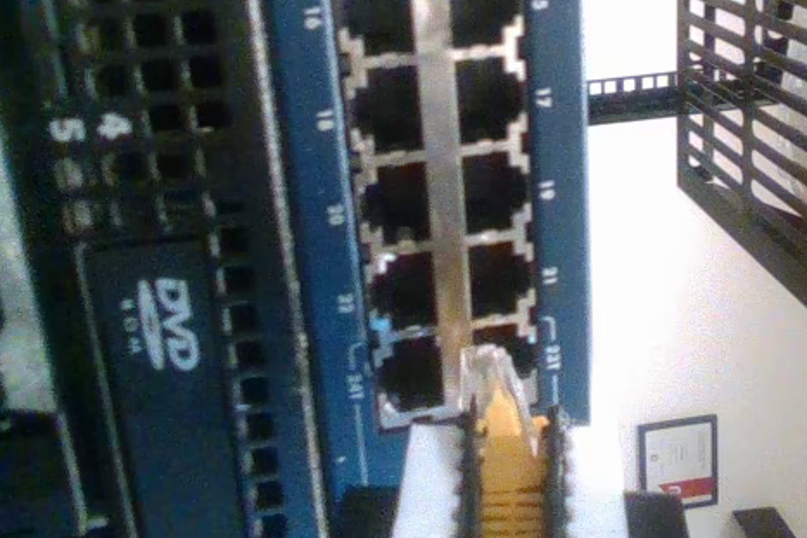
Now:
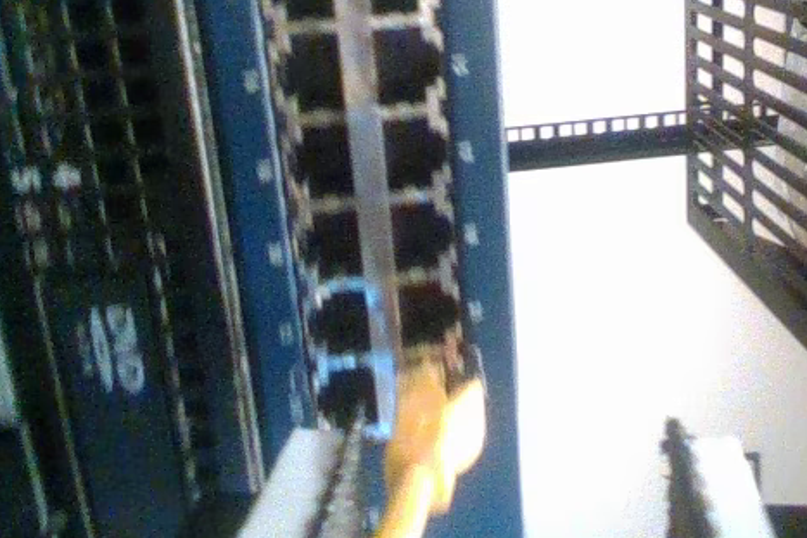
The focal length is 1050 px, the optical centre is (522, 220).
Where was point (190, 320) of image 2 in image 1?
[250, 293]
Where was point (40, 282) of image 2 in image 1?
[82, 249]
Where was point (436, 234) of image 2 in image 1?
[510, 190]
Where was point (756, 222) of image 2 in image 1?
[755, 183]
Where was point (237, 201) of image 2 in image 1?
[296, 155]
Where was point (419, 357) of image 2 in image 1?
[488, 327]
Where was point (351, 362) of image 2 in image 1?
[415, 334]
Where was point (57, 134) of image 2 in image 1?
[103, 79]
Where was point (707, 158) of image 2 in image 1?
[700, 118]
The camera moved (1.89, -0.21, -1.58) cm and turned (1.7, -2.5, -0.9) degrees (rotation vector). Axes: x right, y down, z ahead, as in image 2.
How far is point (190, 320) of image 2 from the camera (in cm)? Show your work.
Same point in image 1: (250, 293)
Lens distortion: small
Corrected for the turn = (250, 293) rotated by (-1.7, 2.5, 0.9) degrees = (296, 320)
Shift in x = 296 - 190 = 106 px
Pixels from centre = 296 - 522 = -226 px
Depth = (focal length · move right - pixels from centre · move ahead) / shift = (1050 · 1.89 - (-226) · (-1.58)) / 106 = (1984.5 - 357.08) / 106 = 1627.42 / 106 = 15.4 cm
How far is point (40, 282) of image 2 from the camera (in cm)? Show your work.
Same point in image 1: (82, 249)
Lens distortion: small
Corrected for the turn = (82, 249) rotated by (-1.7, 2.5, 0.9) degrees = (134, 273)
Shift in x = 134 - 40 = 94 px
Pixels from centre = 134 - 522 = -388 px
Depth = (focal length · move right - pixels from centre · move ahead) / shift = (1050 · 1.89 - (-388) · (-1.58)) / 94 = (1984.5 - 613.04) / 94 = 1371.46 / 94 = 14.6 cm
